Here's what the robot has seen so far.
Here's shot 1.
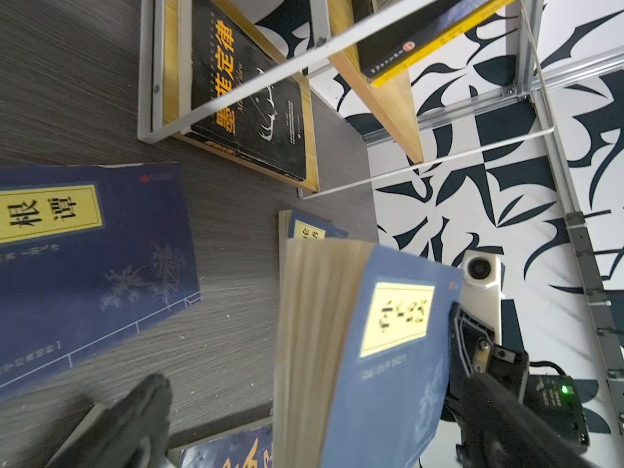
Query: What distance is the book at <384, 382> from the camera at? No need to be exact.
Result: 6 inches.
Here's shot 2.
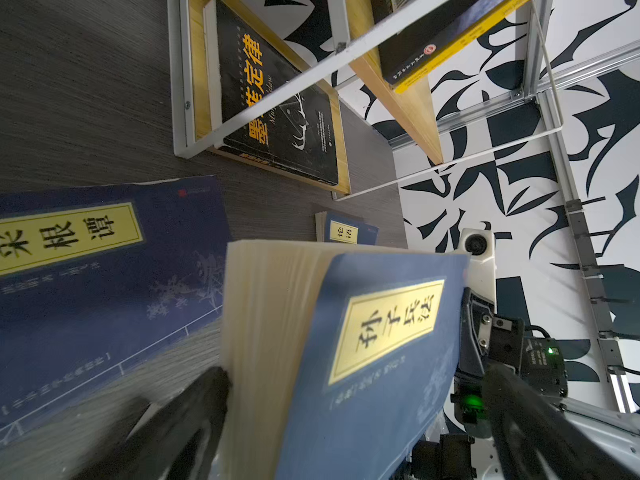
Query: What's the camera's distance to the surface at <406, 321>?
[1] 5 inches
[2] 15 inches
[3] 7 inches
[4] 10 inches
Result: [1]
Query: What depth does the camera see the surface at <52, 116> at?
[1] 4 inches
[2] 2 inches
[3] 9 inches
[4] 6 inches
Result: [3]
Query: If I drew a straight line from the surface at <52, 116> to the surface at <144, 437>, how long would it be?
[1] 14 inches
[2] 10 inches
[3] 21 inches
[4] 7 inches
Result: [2]
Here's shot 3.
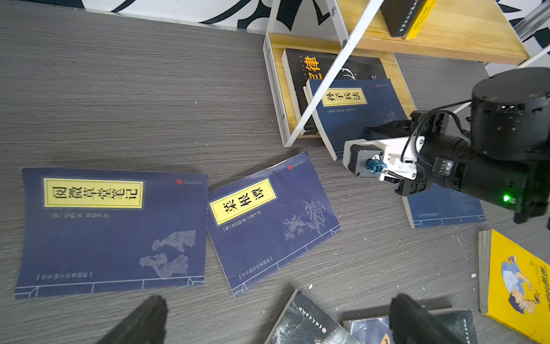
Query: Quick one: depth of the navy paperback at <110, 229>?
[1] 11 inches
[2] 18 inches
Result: [1]
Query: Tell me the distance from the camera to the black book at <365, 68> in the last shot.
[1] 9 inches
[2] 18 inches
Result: [2]
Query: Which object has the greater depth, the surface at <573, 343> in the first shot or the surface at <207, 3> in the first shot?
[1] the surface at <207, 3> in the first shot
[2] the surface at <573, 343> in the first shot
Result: [2]
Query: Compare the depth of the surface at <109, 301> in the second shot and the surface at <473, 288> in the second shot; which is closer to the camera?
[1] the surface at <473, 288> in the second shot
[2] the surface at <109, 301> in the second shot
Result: [2]
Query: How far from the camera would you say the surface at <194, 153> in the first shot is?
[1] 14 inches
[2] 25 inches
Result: [1]
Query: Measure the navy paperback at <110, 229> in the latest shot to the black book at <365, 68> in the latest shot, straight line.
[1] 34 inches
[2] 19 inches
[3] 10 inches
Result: [2]
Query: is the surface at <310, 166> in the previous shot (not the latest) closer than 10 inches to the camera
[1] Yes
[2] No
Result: [2]
